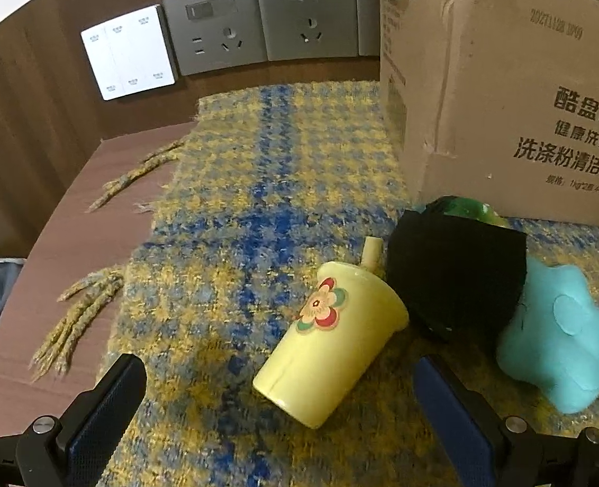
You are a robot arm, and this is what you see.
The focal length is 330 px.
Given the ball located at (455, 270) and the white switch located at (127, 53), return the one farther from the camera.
The white switch.
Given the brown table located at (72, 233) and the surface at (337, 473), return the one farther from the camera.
The brown table located at (72, 233).
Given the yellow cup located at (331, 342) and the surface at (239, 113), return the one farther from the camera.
The surface at (239, 113).
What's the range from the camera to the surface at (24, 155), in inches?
12.8 in.
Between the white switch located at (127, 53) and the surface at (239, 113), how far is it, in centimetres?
13.1 cm.
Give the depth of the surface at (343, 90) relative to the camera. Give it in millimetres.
288 mm.
